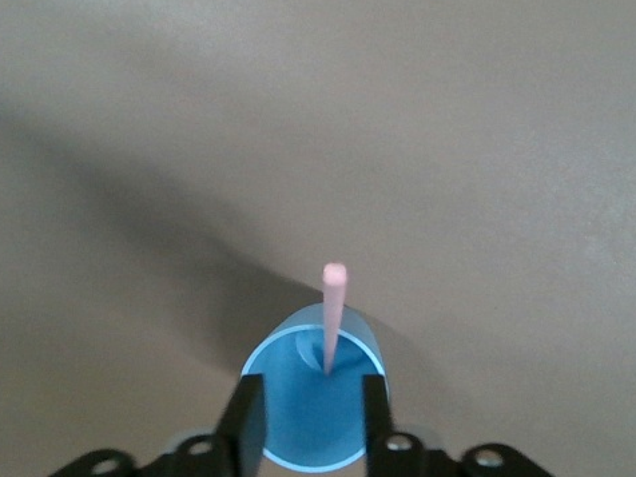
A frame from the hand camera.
9.5 cm forward along the gripper axis — would that still leave it short of the light-blue cup? Yes or no? -> yes
how far is the pale pink chopstick in front of gripper along the direction its pointing -> 14.2 cm
vertical gripper-frame offset to the light-blue cup? -> 8.5 cm down
